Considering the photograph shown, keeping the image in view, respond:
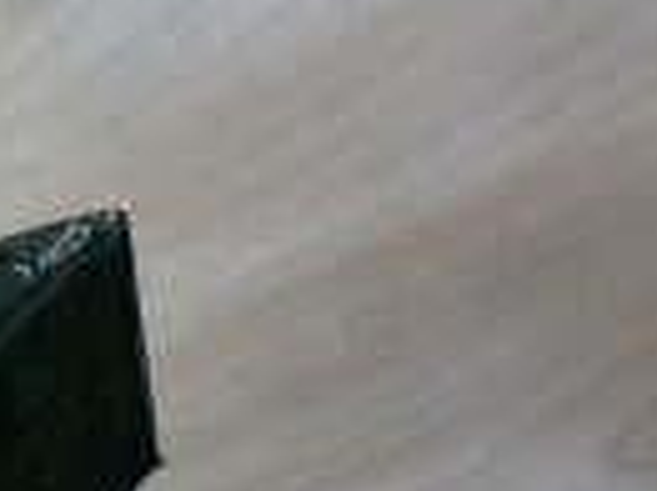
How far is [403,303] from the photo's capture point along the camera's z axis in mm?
160

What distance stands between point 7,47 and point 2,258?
3.33 inches

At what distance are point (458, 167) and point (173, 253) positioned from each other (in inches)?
1.78

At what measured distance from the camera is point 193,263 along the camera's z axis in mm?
169

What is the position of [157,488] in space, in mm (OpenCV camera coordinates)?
(-26, 38, 180)

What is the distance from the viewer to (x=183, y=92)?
0.162 m

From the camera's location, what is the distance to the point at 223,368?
0.172 metres

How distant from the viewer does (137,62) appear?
16.3cm

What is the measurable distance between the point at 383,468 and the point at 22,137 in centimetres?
7.2

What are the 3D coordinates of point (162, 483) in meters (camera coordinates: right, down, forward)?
(-0.025, 0.037, 0.179)

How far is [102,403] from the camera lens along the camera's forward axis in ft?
0.294

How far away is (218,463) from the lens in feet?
0.577

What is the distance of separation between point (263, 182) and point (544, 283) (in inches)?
1.69

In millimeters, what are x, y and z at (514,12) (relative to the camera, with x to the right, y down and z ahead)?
(25, -31, 145)

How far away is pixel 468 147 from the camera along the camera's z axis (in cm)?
15.2

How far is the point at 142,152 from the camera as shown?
0.166 m

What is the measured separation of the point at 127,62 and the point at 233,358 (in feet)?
0.150
